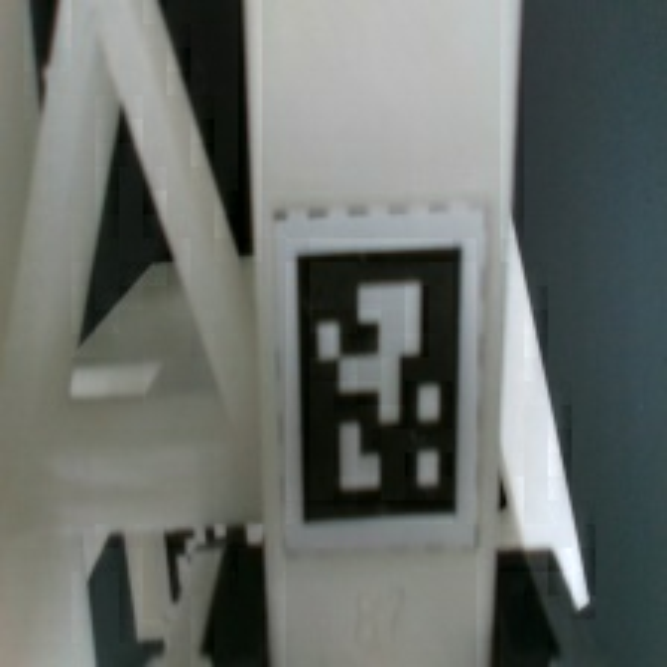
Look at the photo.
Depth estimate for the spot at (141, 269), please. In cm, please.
~20.4 cm
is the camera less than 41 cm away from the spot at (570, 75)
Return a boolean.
true
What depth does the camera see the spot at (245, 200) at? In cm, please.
~19.6 cm
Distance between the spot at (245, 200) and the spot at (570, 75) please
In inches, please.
~5.2 in
